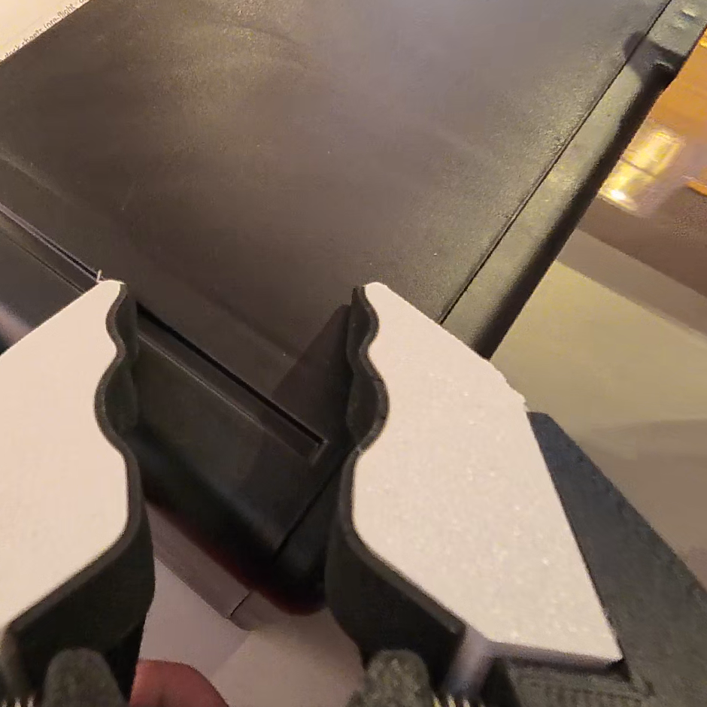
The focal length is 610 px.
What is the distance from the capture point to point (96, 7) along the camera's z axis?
0.576 feet

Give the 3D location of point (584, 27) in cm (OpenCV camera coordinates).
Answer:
(7.1, -10.5, 21.0)

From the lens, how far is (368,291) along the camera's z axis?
0.405 ft

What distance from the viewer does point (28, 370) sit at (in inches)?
3.57

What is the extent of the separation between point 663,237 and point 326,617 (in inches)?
14.02

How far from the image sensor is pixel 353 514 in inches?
2.99

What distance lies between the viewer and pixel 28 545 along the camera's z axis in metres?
0.065

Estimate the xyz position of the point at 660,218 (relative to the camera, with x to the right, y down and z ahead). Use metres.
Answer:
(0.213, -0.100, 0.487)

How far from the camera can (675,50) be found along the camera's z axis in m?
0.212

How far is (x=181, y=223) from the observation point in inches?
5.79

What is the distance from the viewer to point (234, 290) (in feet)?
0.466

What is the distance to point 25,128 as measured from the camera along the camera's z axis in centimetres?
15.0

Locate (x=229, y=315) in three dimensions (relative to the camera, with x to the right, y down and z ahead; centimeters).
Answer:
(-3.0, -0.9, 13.9)
